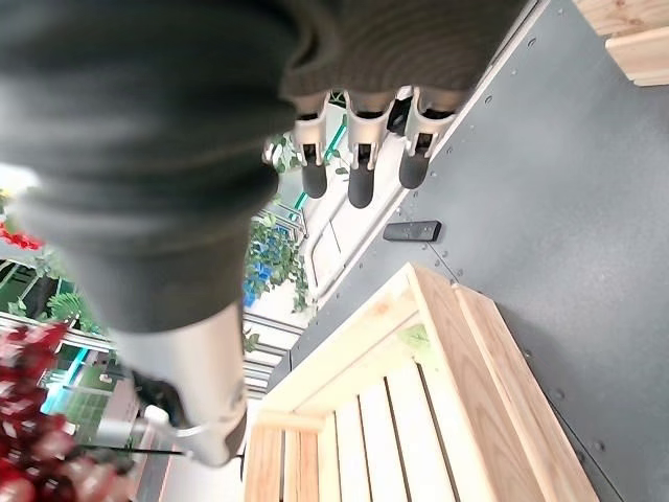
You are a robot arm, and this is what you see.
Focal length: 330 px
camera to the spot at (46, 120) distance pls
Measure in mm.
45
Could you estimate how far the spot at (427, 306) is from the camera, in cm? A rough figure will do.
29
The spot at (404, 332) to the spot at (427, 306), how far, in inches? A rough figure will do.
5
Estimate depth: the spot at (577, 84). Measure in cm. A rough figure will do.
40
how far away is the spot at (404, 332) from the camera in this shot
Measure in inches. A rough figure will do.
16
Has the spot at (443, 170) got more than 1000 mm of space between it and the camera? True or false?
False.
